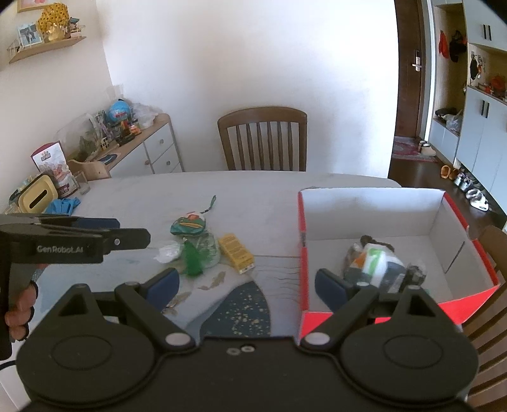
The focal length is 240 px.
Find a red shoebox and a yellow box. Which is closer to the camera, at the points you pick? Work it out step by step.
Red shoebox: pixel (304, 241), depth ≈ 29.5 cm
Yellow box: pixel (235, 253), depth ≈ 38.8 cm
Depths: 29.5 < 38.8
Closer: red shoebox
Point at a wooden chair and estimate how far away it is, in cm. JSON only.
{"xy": [262, 114], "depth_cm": 110.9}
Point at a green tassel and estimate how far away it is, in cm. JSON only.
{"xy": [192, 261], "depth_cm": 39.9}
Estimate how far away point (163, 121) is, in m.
1.221
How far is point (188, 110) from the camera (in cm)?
122.2
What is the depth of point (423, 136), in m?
2.272
